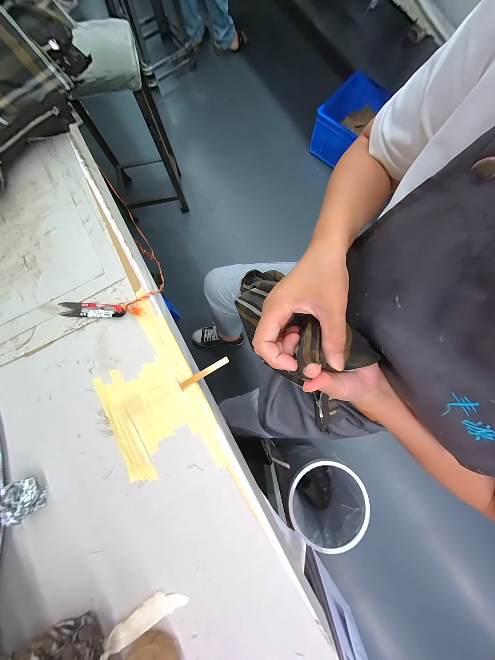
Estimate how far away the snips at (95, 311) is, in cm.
32.6
